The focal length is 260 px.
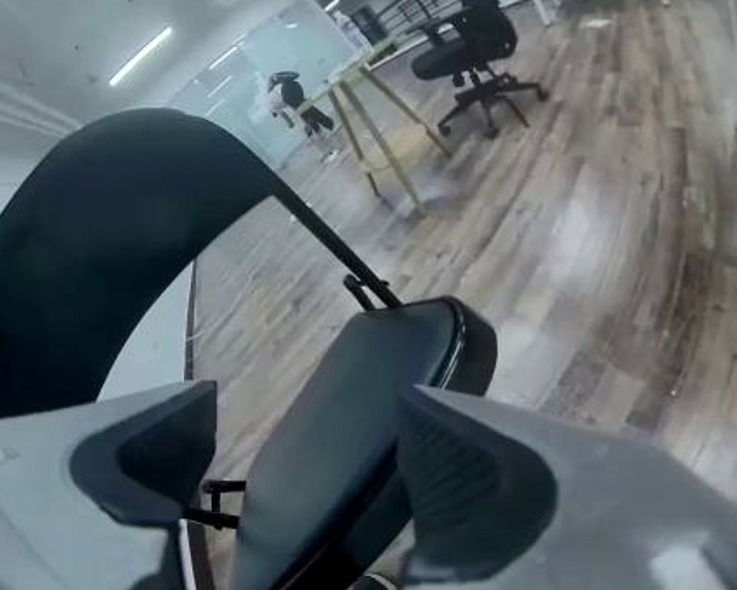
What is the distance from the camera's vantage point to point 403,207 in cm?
132.6

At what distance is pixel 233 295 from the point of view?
1907 mm

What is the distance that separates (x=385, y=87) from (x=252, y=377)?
1550 mm

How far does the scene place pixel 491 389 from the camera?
26.96 inches

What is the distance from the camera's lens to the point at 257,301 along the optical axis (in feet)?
5.32

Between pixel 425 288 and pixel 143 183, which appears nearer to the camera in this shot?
pixel 143 183

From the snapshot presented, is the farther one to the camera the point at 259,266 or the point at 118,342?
the point at 259,266

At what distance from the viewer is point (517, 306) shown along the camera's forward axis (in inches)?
29.85

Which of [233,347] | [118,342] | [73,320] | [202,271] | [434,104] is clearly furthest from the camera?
[202,271]

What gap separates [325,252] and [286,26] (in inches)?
199.02

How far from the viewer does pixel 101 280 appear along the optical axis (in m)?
0.17

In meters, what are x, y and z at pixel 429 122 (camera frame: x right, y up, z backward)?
(0.505, 1.244, -1.710)

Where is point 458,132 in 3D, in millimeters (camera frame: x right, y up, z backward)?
(590, 948, -1413)

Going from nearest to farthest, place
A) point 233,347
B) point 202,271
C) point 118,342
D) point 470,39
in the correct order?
point 118,342 < point 470,39 < point 233,347 < point 202,271

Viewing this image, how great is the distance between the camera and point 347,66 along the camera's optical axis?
75.6cm

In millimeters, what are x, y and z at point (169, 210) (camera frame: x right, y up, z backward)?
(-192, 79, -197)

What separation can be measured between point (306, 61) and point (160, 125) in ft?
18.21

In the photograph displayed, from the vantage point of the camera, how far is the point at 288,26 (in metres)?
3.18

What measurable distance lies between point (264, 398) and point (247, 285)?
106.9 centimetres

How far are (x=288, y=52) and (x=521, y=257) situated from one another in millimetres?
5360

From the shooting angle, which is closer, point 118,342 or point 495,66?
point 118,342

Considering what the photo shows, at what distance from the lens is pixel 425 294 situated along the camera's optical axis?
96.5 centimetres

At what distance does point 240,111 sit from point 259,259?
11.374 ft
